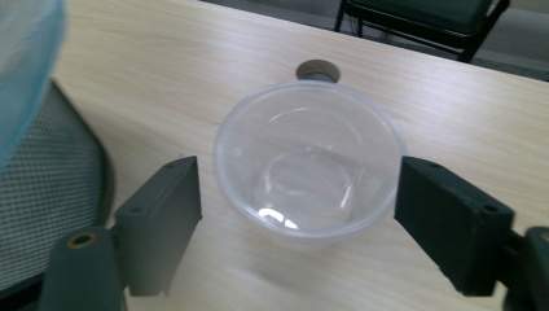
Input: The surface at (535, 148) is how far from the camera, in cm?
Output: Its depth is about 25.6 cm.
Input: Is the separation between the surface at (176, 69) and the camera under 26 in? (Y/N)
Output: Y
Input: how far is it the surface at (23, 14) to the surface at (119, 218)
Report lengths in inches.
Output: That's roughly 5.4 in.
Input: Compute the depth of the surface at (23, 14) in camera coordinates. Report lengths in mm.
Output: It's roughly 136 mm from the lens.
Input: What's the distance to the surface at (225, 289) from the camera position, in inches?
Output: Estimated at 7.6 in.
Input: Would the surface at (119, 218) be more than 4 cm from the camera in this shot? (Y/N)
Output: Y
